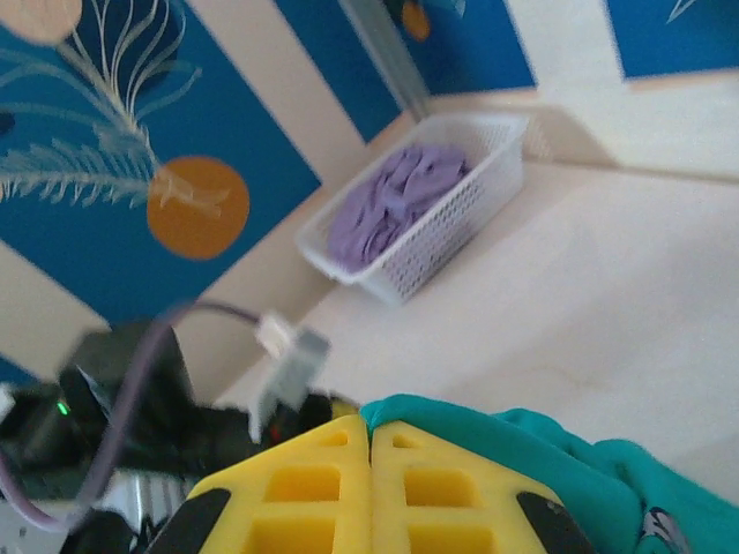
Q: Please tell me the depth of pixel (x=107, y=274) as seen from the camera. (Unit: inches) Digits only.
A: 26.7
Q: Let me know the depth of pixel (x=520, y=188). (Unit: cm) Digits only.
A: 68.1
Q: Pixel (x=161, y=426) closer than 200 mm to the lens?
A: Nope.
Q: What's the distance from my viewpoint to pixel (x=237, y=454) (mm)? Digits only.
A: 303
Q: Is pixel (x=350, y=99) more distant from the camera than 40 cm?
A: Yep.
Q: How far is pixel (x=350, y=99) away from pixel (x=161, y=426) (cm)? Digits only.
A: 65.0
